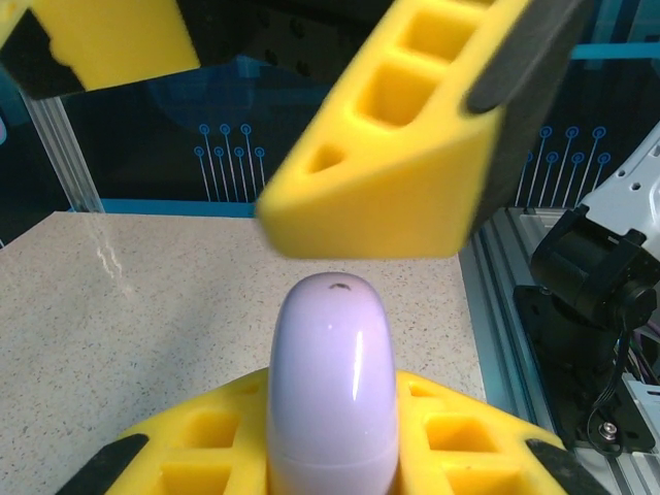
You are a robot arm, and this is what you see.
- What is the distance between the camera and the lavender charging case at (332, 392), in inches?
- From where the picture was taken, the lavender charging case at (332, 392) is about 2.1 in away.
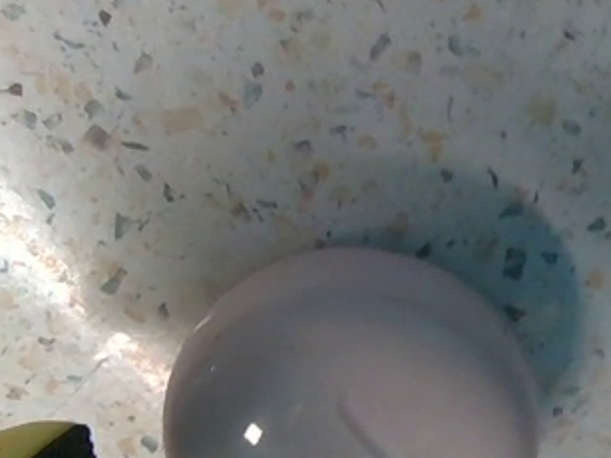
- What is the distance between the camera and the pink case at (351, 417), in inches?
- From where the picture was taken, the pink case at (351, 417) is about 3.9 in away.
